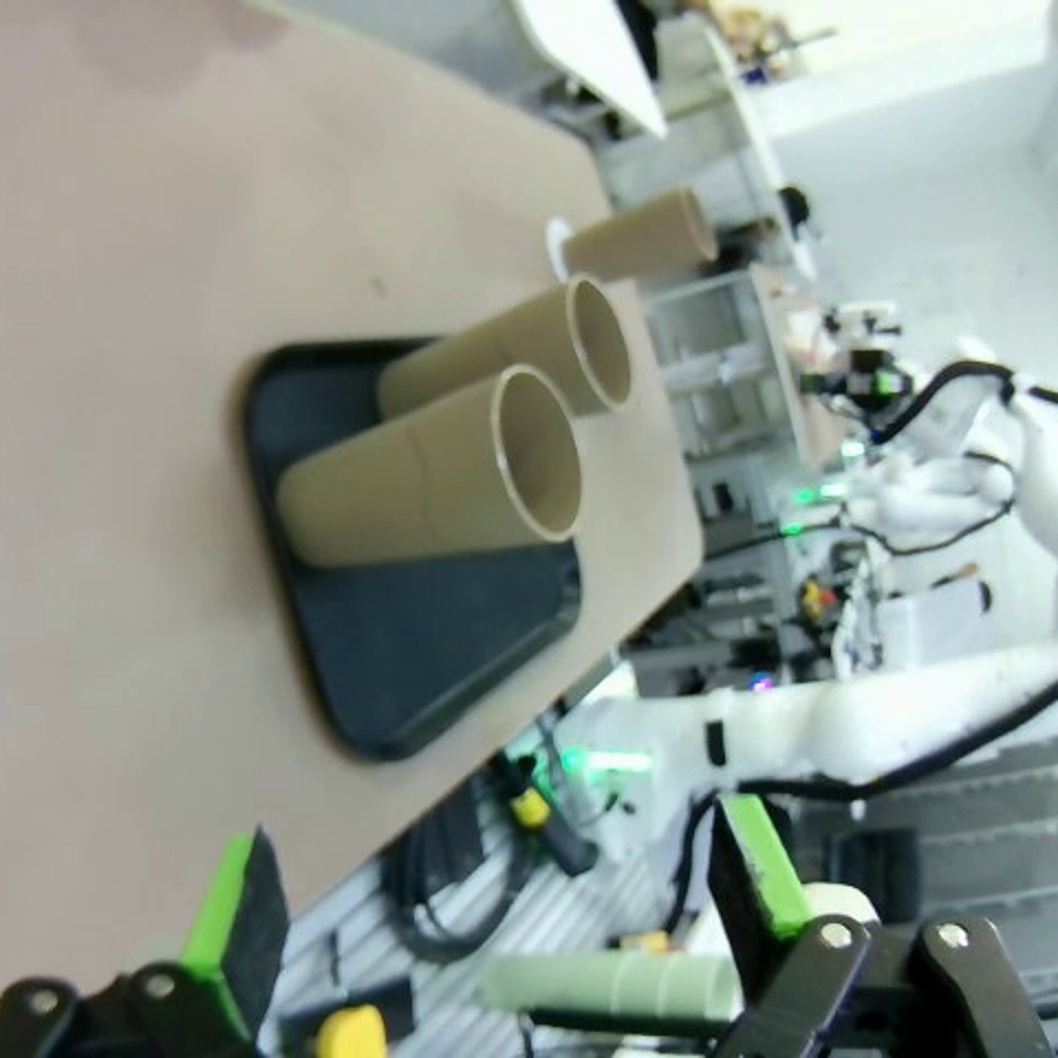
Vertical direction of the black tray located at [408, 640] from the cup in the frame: down
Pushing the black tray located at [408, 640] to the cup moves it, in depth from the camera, closer
